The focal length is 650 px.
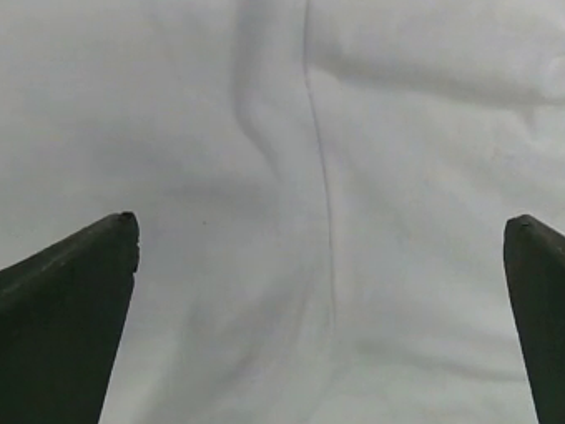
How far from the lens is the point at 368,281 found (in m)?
0.253

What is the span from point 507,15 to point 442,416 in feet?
0.538

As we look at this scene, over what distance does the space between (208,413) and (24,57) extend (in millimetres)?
143

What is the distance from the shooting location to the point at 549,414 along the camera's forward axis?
11.8 cm

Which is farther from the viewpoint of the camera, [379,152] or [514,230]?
[379,152]

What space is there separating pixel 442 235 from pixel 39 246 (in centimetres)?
14.9

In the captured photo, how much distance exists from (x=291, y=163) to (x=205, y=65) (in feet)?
0.153

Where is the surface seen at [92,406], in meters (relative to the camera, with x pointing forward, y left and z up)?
(0.132, 0.036, -0.037)

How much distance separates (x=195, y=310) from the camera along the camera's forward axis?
0.802ft

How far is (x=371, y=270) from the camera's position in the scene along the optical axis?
25.3cm

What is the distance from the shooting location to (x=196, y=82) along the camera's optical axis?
0.754 ft

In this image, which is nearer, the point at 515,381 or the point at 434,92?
the point at 434,92

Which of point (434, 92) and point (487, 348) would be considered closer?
point (434, 92)

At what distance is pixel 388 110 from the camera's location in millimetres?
242

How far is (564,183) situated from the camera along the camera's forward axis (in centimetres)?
26.4

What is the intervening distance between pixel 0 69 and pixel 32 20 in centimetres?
1.9

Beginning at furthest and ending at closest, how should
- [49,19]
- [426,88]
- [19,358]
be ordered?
1. [426,88]
2. [49,19]
3. [19,358]

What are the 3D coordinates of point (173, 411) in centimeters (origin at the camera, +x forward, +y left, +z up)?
(25.2, 3.9, -7.3)

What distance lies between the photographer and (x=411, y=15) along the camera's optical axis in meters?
0.229

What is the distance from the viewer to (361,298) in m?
0.254

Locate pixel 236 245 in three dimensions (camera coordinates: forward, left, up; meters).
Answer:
(0.242, 0.016, -0.012)

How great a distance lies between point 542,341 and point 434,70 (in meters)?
0.140

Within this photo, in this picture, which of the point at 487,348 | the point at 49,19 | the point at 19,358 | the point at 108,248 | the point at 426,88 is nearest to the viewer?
the point at 19,358
